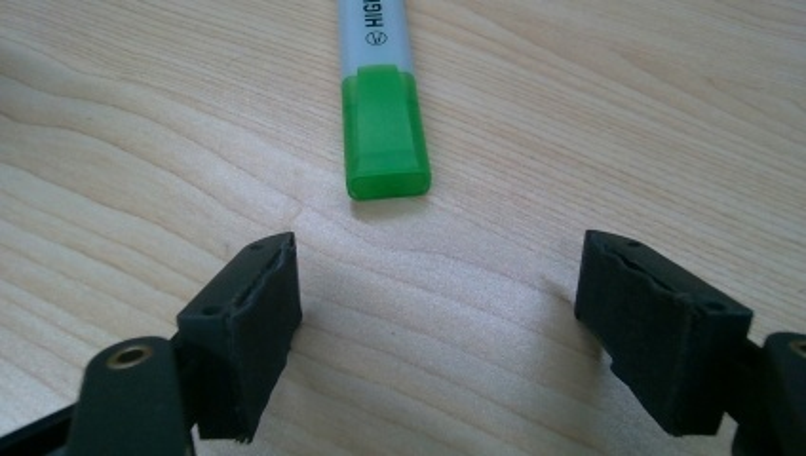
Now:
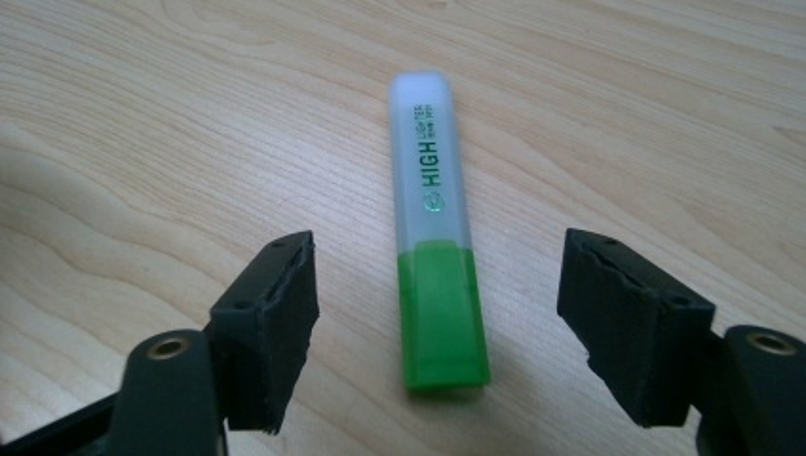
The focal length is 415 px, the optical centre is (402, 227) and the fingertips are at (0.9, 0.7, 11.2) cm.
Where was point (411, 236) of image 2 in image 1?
[353, 64]
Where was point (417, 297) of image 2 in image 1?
[358, 109]
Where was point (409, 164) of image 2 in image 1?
[353, 10]
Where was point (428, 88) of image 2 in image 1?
out of view
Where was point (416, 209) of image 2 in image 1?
[359, 43]
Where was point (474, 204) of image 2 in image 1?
[420, 57]
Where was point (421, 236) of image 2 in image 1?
[362, 63]
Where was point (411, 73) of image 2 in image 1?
out of view
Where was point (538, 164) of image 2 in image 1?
[482, 25]
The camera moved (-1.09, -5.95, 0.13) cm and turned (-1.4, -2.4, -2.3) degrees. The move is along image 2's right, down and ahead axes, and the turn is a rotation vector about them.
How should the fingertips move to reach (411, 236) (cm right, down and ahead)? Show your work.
In image 1: (353, 64)
Lens distortion: small
Without the rotation = (353, 64) rotated by (1.4, 2.4, 2.3) degrees = (377, 51)
Parallax in y = 51 - 236 = -185 px
Pixels from centre = 51 - 227 = -176 px
Depth = (focal length * move down - pixels from centre * move ahead) / parallax = (415 * (-5.95) - (-176) * 0.13) / (-185) = (-2469.25 - (-22.88)) / (-185) = -2446.37 / (-185) = 13.2 cm
Right of the camera = (x - centre x) * depth / focal length = (411 - 402) * 13.2 / 415 = 0.3 cm
Down from the camera = (y - centre y) * depth / focal length = (236 - 227) * 13.2 / 415 = 0.3 cm
From the fingertips = (right, down, depth) - fingertips = (0.3, 0.3, 13.2) - (0.9, 0.7, 11.2) = (-0.6, -0.4, 2.0) cm
Would the fingertips close on that exact spot? no
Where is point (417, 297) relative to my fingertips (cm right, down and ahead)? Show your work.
In image 1: (358, 109)
Lens distortion: small
Without the rotation = (358, 109) rotated by (1.4, 2.4, 2.3) degrees = (380, 97)
Parallax in y = 97 - 297 = -200 px
Pixels from centre = 97 - 227 = -130 px
Depth = (focal length * move down - pixels from centre * move ahead) / parallax = (415 * (-5.95) - (-130) * 0.13) / (-200) = (-2469.25 - (-16.9)) / (-200) = -2452.35 / (-200) = 12.3 cm
Right of the camera = (x - centre x) * depth / focal length = (417 - 402) * 12.3 / 415 = 0.4 cm
Down from the camera = (y - centre y) * depth / focal length = (297 - 227) * 12.3 / 415 = 2.1 cm
From the fingertips = (right, down, depth) - fingertips = (0.4, 2.1, 12.3) - (0.9, 0.7, 11.2) = (-0.5, 1.4, 1.1) cm
Would the fingertips close on that exact spot? maybe
